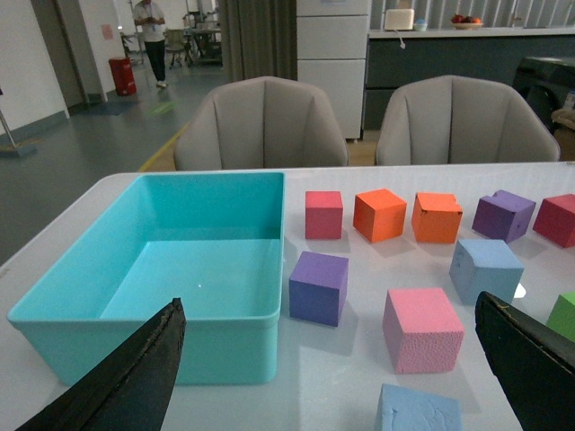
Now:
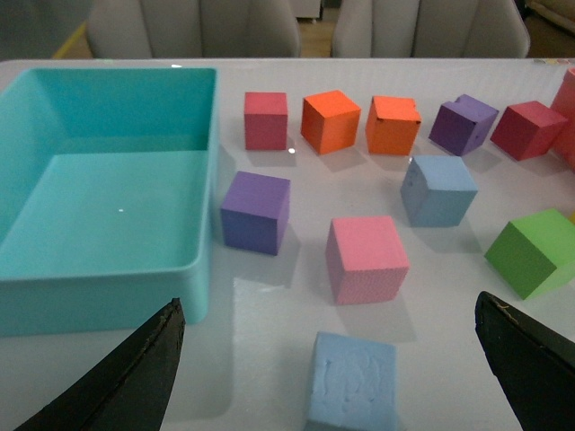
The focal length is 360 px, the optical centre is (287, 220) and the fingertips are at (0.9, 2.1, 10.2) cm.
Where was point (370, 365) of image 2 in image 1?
[435, 416]
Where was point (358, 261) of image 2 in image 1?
[415, 325]
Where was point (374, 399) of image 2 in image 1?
out of view
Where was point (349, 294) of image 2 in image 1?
[408, 361]
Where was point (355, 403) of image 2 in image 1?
out of view
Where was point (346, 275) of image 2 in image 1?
[404, 337]
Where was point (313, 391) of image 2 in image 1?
out of view
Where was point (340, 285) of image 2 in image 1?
[399, 349]
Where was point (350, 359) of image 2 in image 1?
[415, 409]
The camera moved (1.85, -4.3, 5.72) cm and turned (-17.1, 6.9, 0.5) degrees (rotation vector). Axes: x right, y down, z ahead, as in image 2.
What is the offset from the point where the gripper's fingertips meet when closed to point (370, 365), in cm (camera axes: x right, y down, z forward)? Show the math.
In image 1: (435, 416)
Lens distortion: small
Corrected for the turn = (435, 416) rotated by (17.1, -6.9, -0.5) degrees = (375, 287)
Disparity in y = 287 − 365 = -78 px
Pixels from centre = 287 − 220 = 67 px
Depth = (focal length × move down − pixels from centre × move ahead) ÷ disparity = (360 × (-4.3) − 67 × 5.72) ÷ (-78) = (-1548 − 383.24) ÷ (-78) = -1931.24 ÷ (-78) = 24.8 cm
Right of the camera = (x − centre x) × depth ÷ focal length = (370 − 287) × 24.8 ÷ 360 = 5.7 cm
Down from the camera = (y − centre y) × depth ÷ focal length = (365 − 220) × 24.8 ÷ 360 = 10.0 cm
Offset = (right, down, depth) − fingertips = (5.7, 10.0, 24.8) − (0.9, 2.1, 10.2) = (4.8, 7.9, 14.6) cm
Would closing now pinch that exact spot? no
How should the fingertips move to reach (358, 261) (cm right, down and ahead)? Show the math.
In image 1: (415, 325)
Lens distortion: small
Corrected for the turn = (415, 325) rotated by (17.1, -6.9, -0.5) degrees = (364, 212)
Disparity in y = 212 − 261 = -49 px
Pixels from centre = 212 − 220 = -8 px
Depth = (focal length × move down − pixels from centre × move ahead) ÷ disparity = (360 × (-4.3) − (-8) × 5.72) ÷ (-49) = (-1548 − (-45.76)) ÷ (-49) = -1502.24 ÷ (-49) = 30.7 cm
Right of the camera = (x − centre x) × depth ÷ focal length = (358 − 287) × 30.7 ÷ 360 = 6.1 cm
Down from the camera = (y − centre y) × depth ÷ focal length = (261 − 220) × 30.7 ÷ 360 = 3.5 cm
Offset = (right, down, depth) − fingertips = (6.1, 3.5, 30.7) − (0.9, 2.1, 10.2) = (5.2, 1.4, 20.5) cm
Would closing now pinch that exact spot? no
